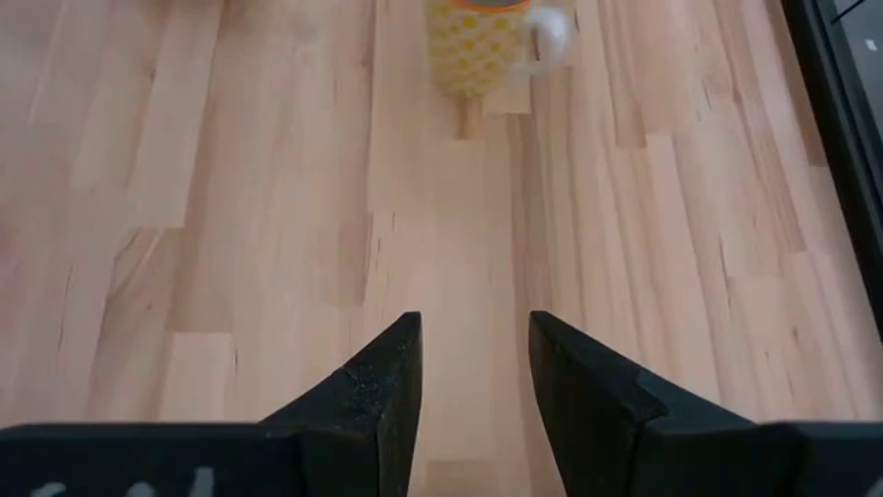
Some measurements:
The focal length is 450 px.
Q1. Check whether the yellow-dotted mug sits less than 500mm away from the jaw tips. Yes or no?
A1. yes

